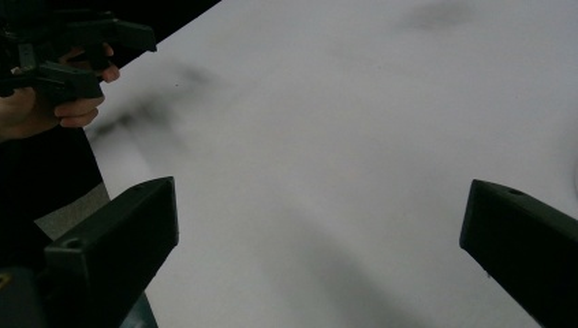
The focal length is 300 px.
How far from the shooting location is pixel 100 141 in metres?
0.372

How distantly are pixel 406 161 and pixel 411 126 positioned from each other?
32 millimetres

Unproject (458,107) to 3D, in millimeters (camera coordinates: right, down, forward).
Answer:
(117, -39, 205)

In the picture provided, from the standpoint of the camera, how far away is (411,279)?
0.151m

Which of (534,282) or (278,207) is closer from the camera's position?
(534,282)

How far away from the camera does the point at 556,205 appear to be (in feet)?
0.481

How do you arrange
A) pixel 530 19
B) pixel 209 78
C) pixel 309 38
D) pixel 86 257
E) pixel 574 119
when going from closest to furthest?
pixel 86 257 → pixel 574 119 → pixel 530 19 → pixel 309 38 → pixel 209 78

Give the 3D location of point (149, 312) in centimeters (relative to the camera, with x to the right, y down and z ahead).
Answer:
(-9.2, 9.8, 19.5)

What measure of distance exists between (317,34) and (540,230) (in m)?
0.317

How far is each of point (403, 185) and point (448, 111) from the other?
67mm

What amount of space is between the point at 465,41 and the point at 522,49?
4.1 cm

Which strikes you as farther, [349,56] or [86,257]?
[349,56]

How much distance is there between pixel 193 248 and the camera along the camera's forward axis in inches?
8.47

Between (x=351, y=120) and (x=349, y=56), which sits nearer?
(x=351, y=120)

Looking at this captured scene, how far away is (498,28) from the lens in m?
0.239

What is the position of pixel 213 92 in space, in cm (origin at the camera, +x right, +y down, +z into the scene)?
(-8.7, -8.3, 34.4)

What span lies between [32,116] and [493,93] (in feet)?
1.383

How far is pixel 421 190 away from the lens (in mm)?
178

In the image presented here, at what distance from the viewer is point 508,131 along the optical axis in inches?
7.09

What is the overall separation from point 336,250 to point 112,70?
31.4 cm

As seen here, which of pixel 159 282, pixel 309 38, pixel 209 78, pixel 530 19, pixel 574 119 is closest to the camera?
pixel 574 119

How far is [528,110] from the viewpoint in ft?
0.605

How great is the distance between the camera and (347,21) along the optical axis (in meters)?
0.333
